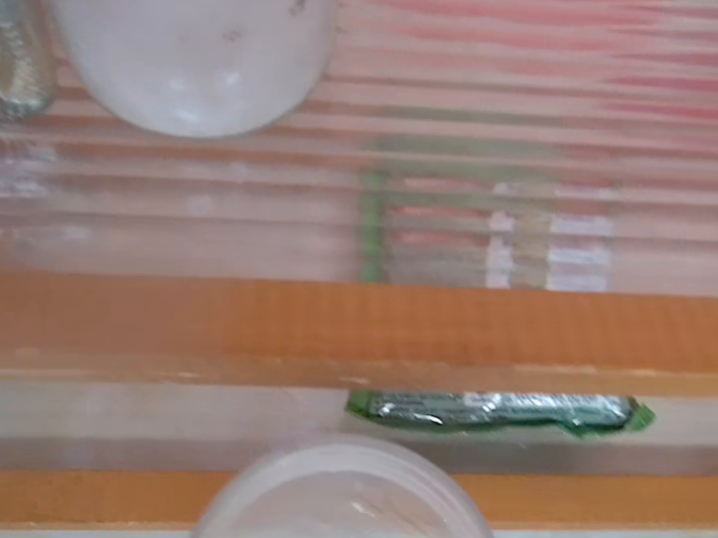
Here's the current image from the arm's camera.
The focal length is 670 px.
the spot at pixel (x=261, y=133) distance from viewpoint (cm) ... 16.4
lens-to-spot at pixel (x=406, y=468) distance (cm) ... 10.5
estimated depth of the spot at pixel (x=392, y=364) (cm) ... 12.9
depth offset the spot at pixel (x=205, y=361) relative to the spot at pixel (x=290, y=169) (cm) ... -3.4
